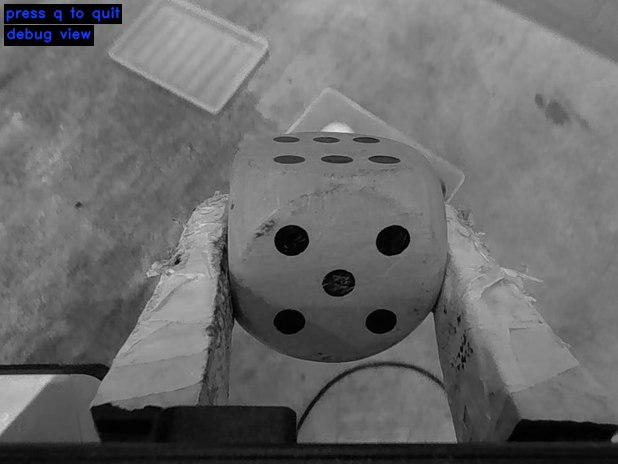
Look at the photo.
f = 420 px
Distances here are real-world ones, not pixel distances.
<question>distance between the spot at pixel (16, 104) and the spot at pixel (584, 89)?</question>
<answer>109.3 centimeters</answer>
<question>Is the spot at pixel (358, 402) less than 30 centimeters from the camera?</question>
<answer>No</answer>
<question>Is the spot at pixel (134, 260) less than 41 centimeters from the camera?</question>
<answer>No</answer>
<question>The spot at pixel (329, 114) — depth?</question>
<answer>71.9 centimeters</answer>
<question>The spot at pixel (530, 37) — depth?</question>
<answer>81.6 centimeters</answer>
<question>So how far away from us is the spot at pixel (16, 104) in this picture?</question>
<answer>79.7 centimeters</answer>
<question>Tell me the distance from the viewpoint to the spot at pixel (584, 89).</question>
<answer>77.9 centimeters</answer>
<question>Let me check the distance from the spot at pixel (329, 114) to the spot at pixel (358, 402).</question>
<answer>47.1 centimeters</answer>
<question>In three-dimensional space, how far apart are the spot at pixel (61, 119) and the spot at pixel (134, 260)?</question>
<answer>33.6 centimeters</answer>
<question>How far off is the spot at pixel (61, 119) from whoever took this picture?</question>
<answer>78.4 centimeters</answer>
